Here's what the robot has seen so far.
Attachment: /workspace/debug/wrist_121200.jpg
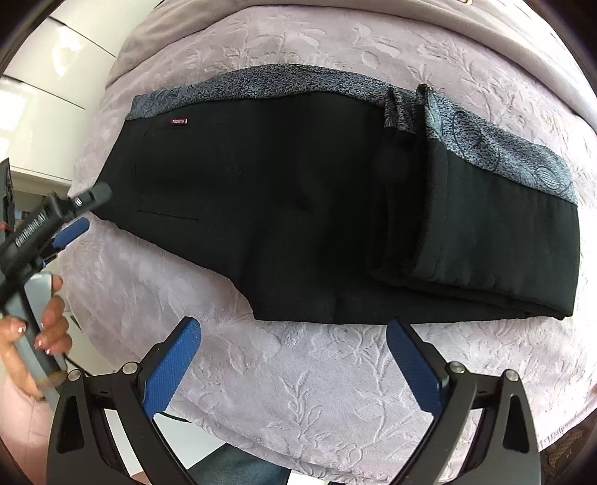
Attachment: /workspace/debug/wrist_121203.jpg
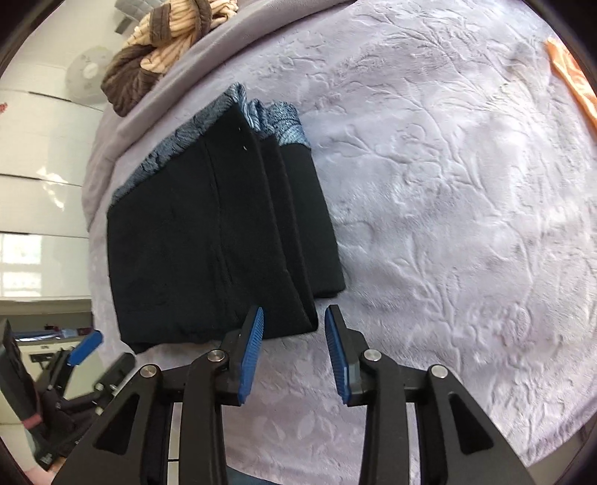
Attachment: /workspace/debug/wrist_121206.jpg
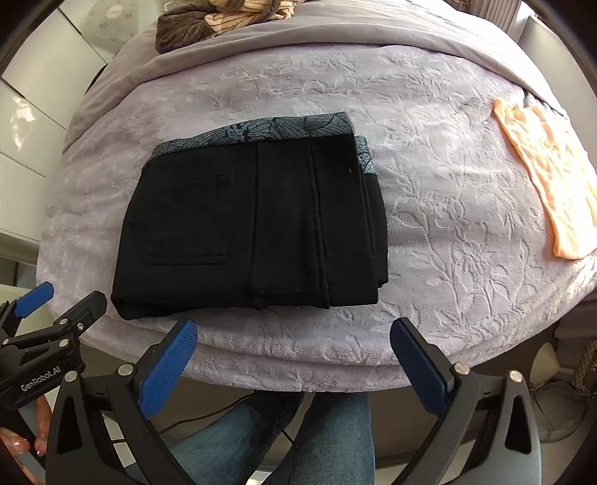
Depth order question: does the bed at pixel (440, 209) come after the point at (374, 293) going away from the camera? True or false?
True
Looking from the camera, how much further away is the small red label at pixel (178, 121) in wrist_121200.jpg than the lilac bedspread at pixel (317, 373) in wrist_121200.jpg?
2.7 cm
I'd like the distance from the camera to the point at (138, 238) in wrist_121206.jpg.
20.0 cm
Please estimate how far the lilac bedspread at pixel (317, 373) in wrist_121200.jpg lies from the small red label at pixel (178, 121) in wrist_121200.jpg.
27.8 cm
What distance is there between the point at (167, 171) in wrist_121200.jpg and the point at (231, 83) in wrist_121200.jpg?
11.1 cm
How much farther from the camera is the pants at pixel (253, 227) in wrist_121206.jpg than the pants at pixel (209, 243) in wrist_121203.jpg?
5.1 cm
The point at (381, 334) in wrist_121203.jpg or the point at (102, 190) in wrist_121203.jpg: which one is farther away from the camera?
The point at (102, 190) in wrist_121203.jpg
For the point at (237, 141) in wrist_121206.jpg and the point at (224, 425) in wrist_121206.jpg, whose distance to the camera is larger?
The point at (224, 425) in wrist_121206.jpg
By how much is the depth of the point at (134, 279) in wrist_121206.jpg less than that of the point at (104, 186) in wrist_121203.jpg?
25.2 cm
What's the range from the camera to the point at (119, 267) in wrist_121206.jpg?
19.8 cm
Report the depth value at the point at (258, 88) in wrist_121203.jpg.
19.9 cm
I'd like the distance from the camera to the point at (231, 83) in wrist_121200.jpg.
17.5 cm
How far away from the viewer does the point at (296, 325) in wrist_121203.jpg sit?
12.4 cm
